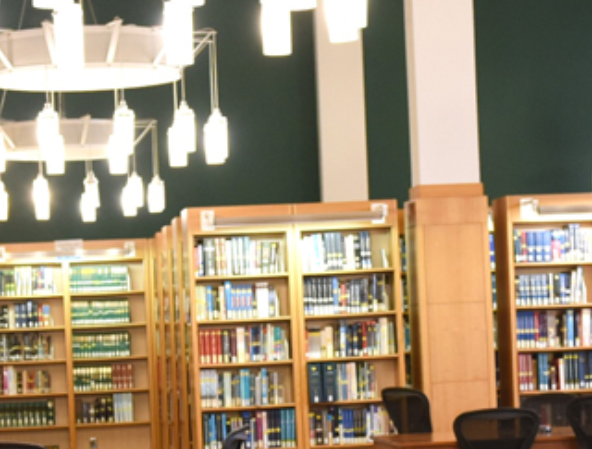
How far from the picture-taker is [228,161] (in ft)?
53.4

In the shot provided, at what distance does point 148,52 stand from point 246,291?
10.0ft

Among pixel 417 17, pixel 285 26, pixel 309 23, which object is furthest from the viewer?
pixel 309 23

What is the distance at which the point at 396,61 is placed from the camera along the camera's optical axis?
16.3 m

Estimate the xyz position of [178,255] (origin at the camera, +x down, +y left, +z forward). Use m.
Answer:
(0.26, 0.99, 12.22)

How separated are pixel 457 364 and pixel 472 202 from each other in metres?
1.25

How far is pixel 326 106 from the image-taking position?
15.8m

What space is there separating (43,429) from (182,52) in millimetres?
11217

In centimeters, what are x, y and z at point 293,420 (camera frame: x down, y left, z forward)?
(155, 2, 1145)

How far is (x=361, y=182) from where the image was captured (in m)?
15.8

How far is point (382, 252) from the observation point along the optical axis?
1158cm

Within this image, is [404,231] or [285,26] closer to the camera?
[285,26]

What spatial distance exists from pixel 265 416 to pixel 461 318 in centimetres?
180

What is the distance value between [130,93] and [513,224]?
593 centimetres

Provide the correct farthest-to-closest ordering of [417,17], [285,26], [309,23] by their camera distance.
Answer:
[309,23] > [417,17] > [285,26]

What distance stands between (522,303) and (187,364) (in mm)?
2829

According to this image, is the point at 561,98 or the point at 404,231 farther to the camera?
the point at 561,98

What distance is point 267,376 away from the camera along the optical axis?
11.5 metres

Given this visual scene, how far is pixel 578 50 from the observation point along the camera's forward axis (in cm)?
1655

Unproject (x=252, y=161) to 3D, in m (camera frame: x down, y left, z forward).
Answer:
(-0.71, 0.49, 16.21)

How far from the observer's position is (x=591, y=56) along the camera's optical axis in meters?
16.5

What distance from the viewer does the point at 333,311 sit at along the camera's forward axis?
11.5 m

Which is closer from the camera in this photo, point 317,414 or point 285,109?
point 317,414
